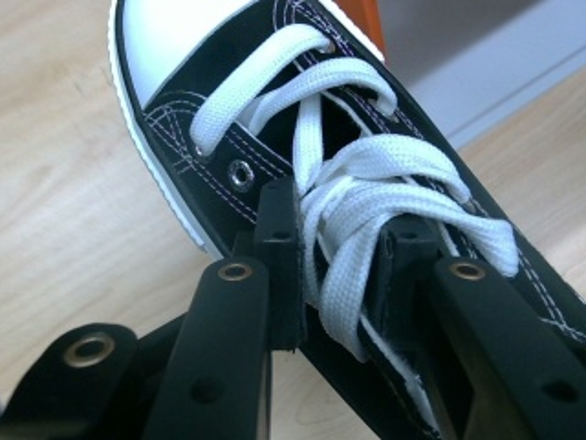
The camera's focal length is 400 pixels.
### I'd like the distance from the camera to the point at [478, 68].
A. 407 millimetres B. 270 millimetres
B

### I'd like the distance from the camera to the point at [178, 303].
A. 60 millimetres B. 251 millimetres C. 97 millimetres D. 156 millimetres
B

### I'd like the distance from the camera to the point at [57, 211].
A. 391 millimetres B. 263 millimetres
B

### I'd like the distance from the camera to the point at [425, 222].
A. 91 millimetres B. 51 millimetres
A

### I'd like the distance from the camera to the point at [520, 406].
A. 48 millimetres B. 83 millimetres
A

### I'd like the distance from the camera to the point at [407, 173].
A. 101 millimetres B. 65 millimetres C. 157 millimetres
A

